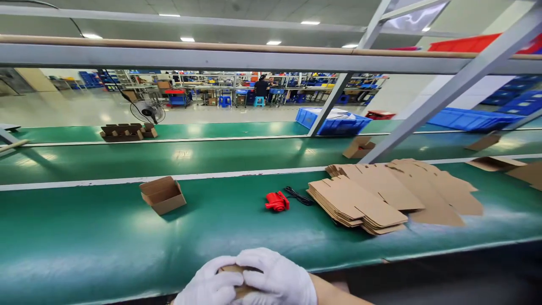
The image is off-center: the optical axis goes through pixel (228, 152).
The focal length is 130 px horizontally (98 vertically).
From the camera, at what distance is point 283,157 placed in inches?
36.96

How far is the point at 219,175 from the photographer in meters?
0.62

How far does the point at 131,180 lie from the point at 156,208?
0.27 metres

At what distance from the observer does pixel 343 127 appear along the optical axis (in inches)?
41.91

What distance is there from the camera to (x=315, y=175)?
619mm

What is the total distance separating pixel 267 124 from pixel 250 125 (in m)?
1.54

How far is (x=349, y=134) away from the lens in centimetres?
113.9

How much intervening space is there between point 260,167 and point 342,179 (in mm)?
494

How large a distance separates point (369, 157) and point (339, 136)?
0.58m

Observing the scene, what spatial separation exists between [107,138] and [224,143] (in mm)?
789

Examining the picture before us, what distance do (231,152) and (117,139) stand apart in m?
0.79

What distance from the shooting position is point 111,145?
911mm

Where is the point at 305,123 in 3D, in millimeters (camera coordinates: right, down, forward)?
(703, -355, 1226)

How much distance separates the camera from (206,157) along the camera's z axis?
1.03m

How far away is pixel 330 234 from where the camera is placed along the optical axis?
0.41 meters

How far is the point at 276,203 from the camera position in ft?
1.45

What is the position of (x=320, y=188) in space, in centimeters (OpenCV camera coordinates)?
(32.3, 16.9, 47.5)

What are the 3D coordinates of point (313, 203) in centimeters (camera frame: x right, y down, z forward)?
(30.3, 24.3, 48.3)
